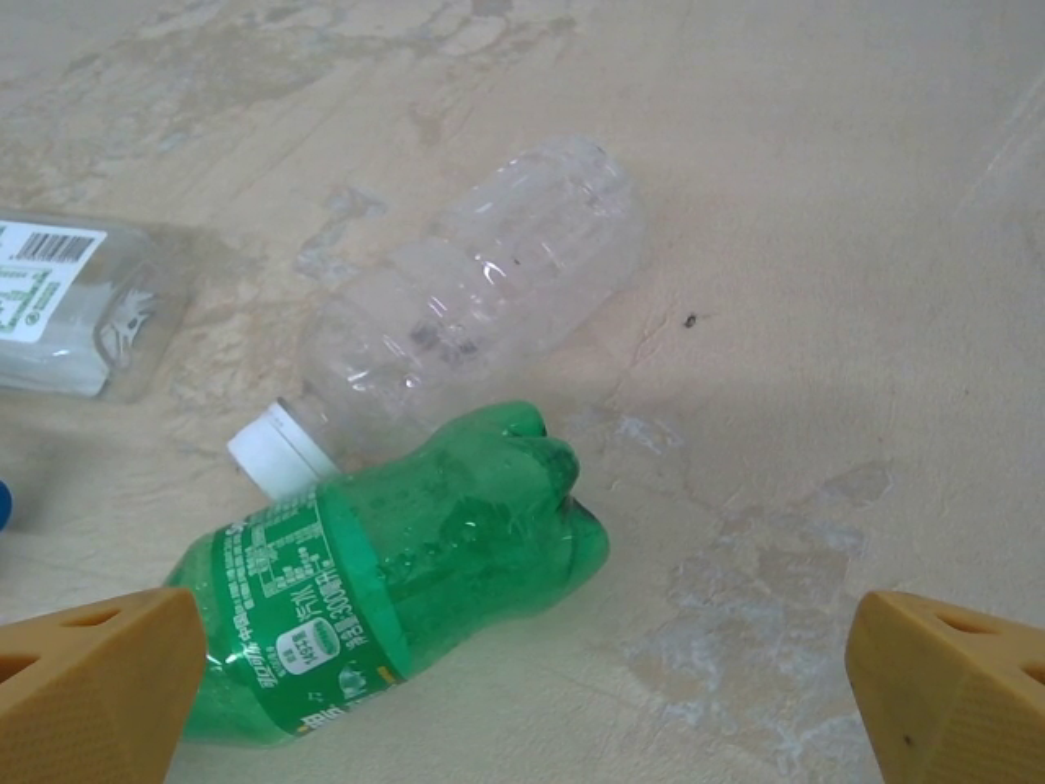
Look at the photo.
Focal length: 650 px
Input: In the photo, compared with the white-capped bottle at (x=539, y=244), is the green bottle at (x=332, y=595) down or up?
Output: down
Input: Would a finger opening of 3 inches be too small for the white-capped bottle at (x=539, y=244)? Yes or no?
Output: no
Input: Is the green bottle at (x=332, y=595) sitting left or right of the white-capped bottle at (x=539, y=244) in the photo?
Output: left
